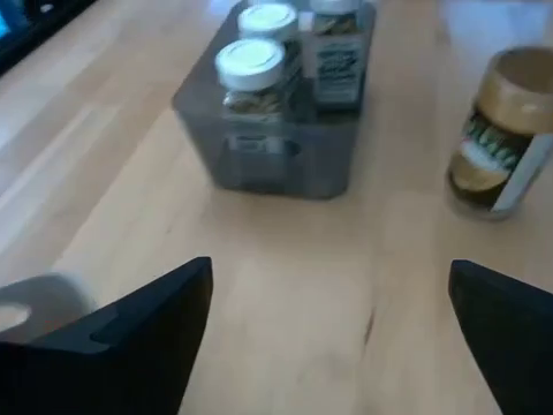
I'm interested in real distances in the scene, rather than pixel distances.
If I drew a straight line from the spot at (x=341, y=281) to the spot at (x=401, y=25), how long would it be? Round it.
Approximately 38 centimeters.
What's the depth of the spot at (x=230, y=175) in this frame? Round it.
About 30 centimeters from the camera.
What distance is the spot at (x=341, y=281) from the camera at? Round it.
Somewhere near 26 centimeters.
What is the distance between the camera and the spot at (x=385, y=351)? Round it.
Close to 23 centimeters.
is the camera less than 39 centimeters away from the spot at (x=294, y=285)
Yes
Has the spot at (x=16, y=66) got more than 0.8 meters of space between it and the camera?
No
